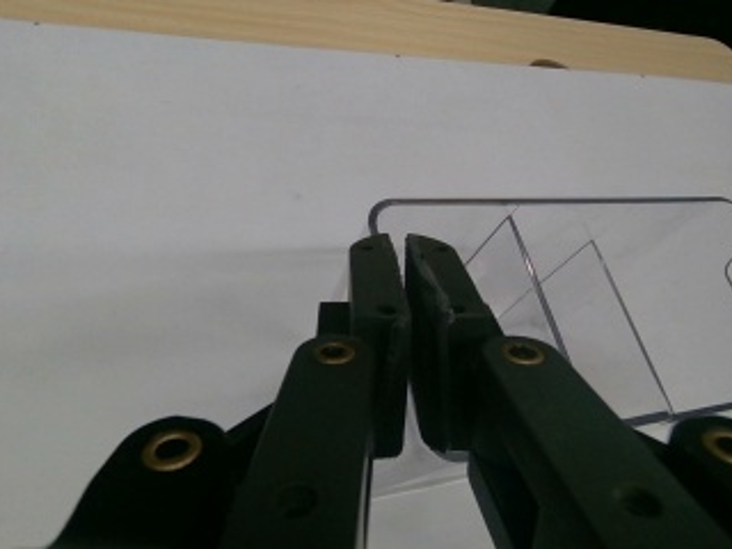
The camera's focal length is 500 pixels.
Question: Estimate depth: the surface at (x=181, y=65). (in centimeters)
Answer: roughly 26.4 centimeters

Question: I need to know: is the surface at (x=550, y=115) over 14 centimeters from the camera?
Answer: yes

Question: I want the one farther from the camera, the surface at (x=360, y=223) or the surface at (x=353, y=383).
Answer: the surface at (x=360, y=223)

